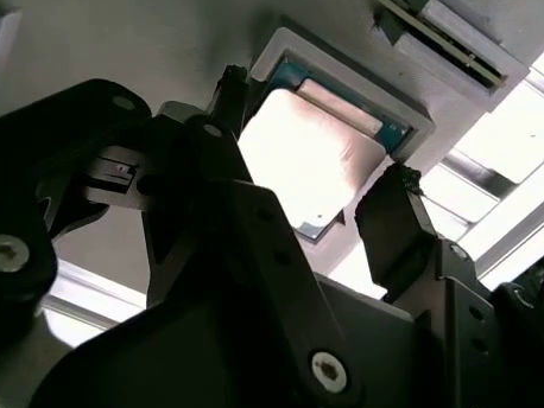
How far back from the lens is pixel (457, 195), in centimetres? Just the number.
18
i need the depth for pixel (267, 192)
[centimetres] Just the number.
9
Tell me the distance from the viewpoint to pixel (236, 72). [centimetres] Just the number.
14
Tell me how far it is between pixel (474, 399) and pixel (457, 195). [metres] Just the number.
0.12
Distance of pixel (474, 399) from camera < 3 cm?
Nope
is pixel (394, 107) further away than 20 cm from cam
Nope
